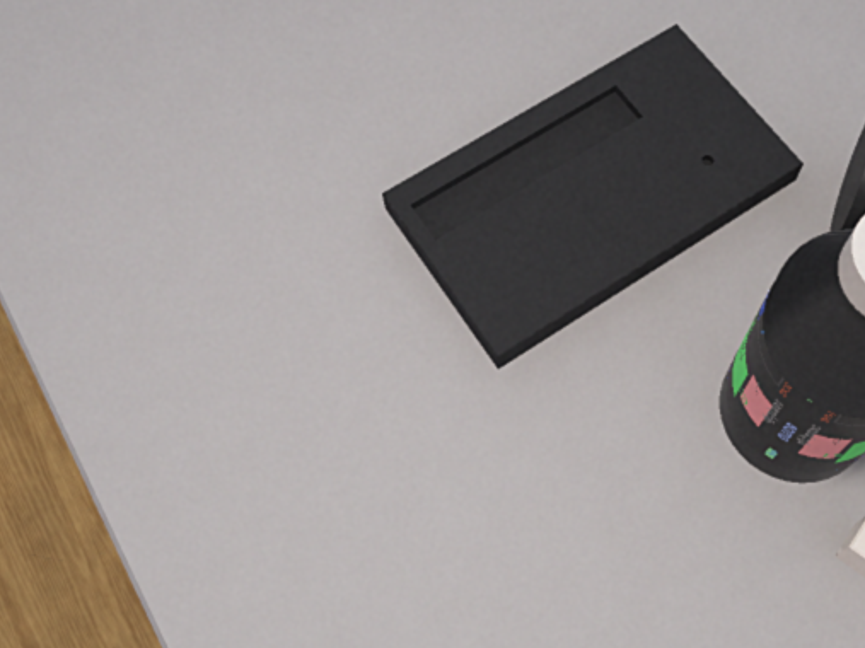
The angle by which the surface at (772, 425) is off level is 90°.
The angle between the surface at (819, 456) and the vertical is 0°.
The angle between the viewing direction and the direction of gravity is 22°.
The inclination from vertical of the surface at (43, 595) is 90°.
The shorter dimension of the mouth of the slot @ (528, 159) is 1.8 cm.
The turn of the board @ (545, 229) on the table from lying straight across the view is 32°.
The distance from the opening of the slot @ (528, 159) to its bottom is 0.5 cm.
